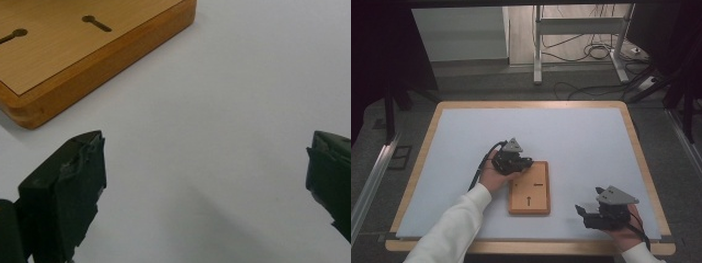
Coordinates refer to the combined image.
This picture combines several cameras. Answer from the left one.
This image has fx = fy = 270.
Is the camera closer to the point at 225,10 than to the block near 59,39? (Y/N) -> N
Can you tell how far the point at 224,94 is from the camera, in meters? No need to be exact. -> about 0.19 m
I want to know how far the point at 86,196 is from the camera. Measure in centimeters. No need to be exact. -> about 8 cm
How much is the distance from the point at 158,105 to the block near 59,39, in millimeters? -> about 81 mm
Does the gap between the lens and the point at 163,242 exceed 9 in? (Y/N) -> N
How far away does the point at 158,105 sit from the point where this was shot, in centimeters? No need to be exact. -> about 18 cm
